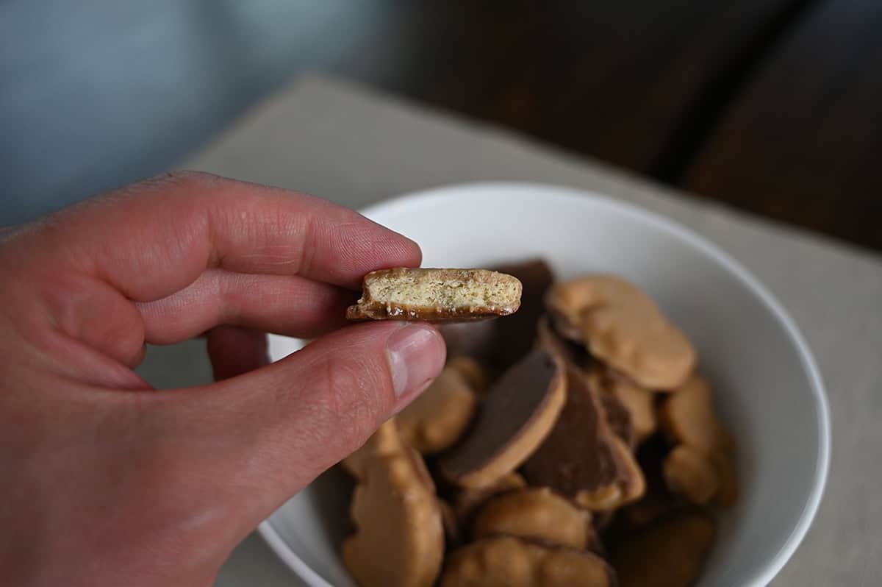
- Need depth of the bitten cookie located at (436,294) from the camera. Give it in inches. A rough figure will do.
- Maybe 8 in.
